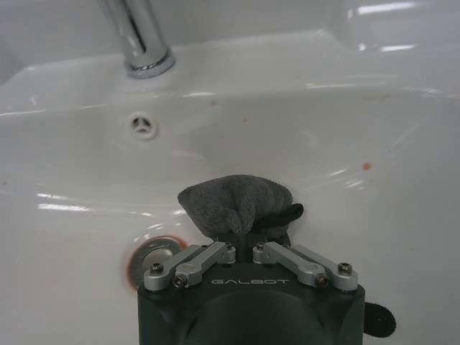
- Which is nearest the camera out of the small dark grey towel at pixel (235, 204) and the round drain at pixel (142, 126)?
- The small dark grey towel is closer.
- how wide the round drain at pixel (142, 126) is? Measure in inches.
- Close to 1.0in.
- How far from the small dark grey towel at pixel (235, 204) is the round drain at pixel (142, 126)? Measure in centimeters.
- Around 11.6cm, point to point.
